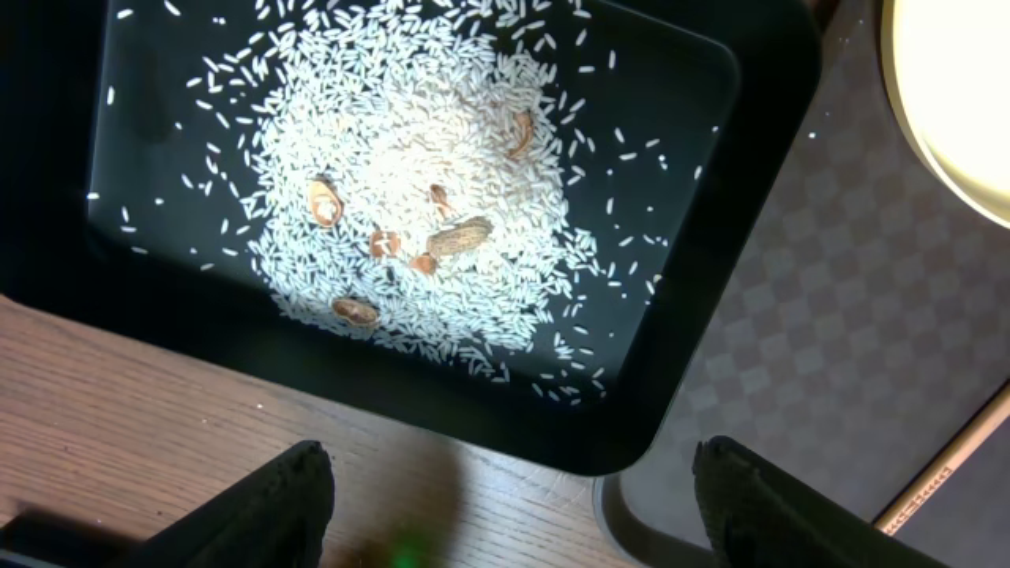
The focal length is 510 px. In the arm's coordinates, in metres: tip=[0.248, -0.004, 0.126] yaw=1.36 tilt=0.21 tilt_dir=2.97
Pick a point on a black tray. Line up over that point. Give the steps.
Black tray: pixel (720, 71)
Where the gripper would land: (509, 288)
Gap right in the image ≈ 0.082 m
Gap up in the image ≈ 0.090 m
Image right, in the arm's axes = (cos(yaw), sin(yaw)) = (cos(1.36), sin(1.36)) = (0.209, 0.978)
Image up, in the arm's axes = (-sin(yaw), cos(yaw)) = (-0.978, 0.209)
Move = gap right · image right + gap up · image up = 0.082 · (0.209, 0.978) + 0.090 · (-0.978, 0.209) = (-0.071, 0.099) m
New position = tip + move = (0.248, -0.004) + (-0.071, 0.099) = (0.177, 0.095) m
Distance to move = √((-0.071)² + 0.099²) = 0.122 m
Lined up already (within 0.02 m)? 0.122 ≥ 0.02, so no
